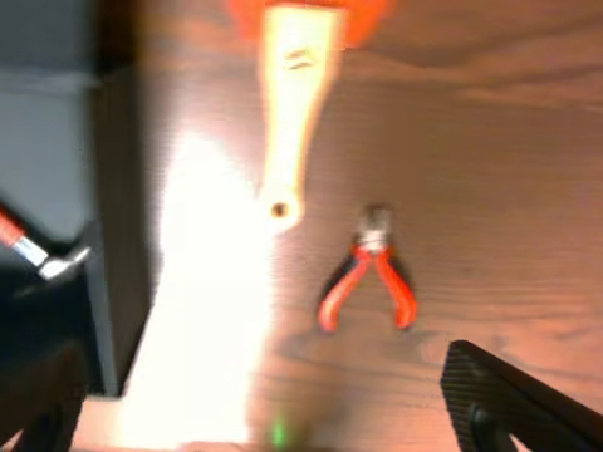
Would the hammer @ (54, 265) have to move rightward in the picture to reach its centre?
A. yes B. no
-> A
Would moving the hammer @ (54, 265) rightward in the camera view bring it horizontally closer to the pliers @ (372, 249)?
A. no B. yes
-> B
